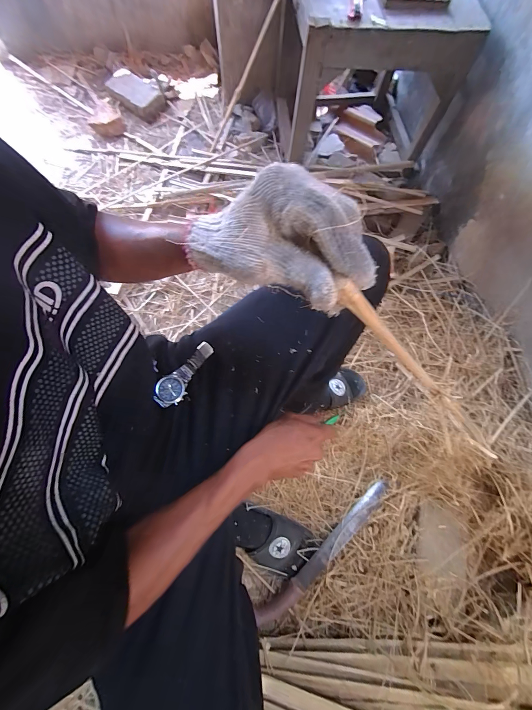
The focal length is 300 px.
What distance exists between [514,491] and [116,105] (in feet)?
6.122

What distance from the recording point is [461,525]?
2.015 ft

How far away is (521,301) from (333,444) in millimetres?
597

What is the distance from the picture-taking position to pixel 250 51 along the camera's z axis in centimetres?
105.8

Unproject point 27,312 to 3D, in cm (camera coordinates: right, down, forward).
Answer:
(-19.9, -3.6, 25.0)

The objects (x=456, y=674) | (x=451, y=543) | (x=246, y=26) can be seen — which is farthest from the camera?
(x=246, y=26)

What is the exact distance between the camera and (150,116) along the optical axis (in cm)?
119.0

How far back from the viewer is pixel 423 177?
41.19 inches

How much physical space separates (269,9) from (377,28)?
1.539 feet

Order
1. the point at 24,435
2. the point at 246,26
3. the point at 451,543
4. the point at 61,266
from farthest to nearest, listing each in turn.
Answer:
1. the point at 246,26
2. the point at 451,543
3. the point at 61,266
4. the point at 24,435

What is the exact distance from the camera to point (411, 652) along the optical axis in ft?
1.743

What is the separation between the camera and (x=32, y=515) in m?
0.251

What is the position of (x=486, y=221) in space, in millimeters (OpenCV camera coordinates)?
(617, -373, 835)

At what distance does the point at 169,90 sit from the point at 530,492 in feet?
5.960

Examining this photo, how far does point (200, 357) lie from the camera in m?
0.423

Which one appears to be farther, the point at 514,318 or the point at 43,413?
the point at 514,318

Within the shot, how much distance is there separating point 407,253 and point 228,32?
1.005m

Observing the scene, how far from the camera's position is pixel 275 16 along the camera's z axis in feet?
3.076

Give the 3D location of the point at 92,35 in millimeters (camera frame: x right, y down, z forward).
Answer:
(-769, -1412, 1324)

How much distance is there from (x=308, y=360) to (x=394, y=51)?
32.20 inches

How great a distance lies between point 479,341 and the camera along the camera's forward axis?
82.4 centimetres

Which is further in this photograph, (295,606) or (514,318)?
(514,318)

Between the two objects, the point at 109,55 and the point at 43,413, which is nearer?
the point at 43,413
